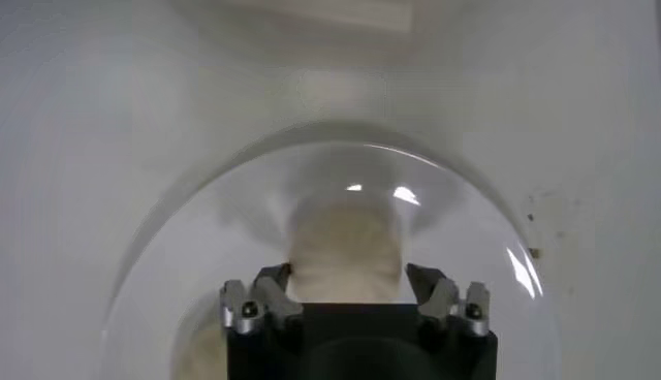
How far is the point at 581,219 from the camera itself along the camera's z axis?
288mm

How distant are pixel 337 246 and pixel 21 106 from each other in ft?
0.790

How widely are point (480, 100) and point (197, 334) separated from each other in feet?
0.920

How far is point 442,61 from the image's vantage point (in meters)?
0.281

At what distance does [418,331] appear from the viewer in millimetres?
148

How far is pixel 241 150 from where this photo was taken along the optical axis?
0.252 m

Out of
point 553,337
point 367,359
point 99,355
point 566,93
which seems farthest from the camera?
point 566,93

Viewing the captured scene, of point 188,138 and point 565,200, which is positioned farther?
point 565,200

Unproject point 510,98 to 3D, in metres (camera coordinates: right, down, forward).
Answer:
(0.149, -0.080, 0.287)

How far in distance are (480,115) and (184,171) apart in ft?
0.778

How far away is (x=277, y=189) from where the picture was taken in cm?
23.5

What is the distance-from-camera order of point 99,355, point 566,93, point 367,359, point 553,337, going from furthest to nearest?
point 566,93 → point 553,337 → point 99,355 → point 367,359

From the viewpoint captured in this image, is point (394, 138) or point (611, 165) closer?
point (394, 138)

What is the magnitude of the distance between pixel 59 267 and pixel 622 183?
1.463 feet

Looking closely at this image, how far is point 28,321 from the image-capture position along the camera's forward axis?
224mm

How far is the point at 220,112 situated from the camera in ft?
0.829

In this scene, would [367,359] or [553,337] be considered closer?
[367,359]

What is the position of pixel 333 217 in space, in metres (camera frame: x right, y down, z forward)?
(-0.001, 0.017, 0.245)

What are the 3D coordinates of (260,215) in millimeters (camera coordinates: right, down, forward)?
(-51, 15, 237)

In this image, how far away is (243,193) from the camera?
23.1 centimetres

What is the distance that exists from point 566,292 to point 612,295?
0.043m

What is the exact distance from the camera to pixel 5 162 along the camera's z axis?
230 mm

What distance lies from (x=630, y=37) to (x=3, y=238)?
52.5 centimetres
